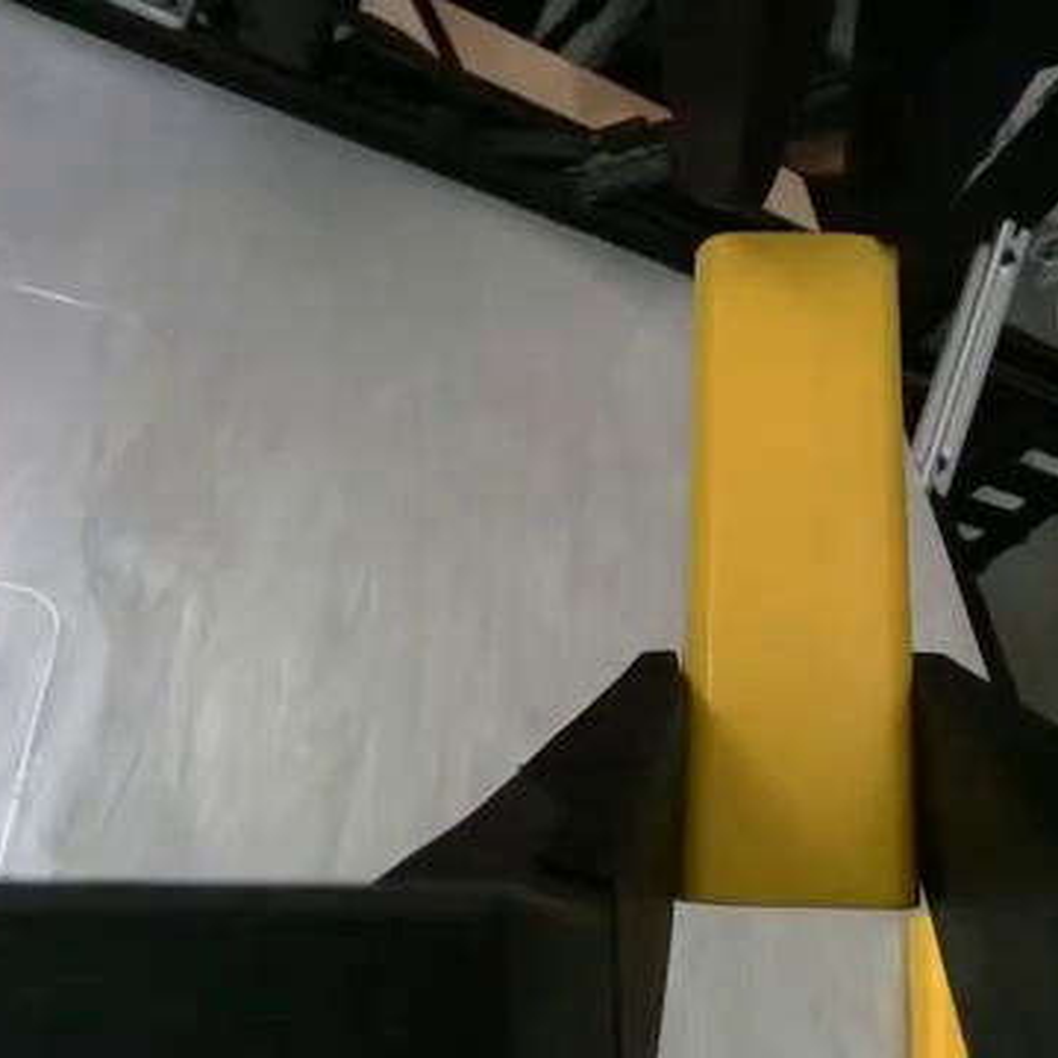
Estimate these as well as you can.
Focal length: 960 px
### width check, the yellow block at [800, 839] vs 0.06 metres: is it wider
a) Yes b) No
b)

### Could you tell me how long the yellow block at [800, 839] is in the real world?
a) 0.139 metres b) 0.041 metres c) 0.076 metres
c)

